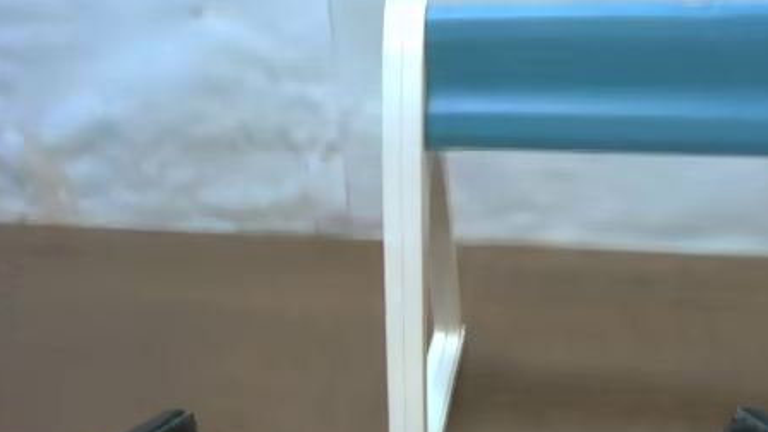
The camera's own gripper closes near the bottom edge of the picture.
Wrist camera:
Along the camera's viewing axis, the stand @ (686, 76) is 26.6 centimetres out.
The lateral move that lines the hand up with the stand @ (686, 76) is 10.4 centimetres right.
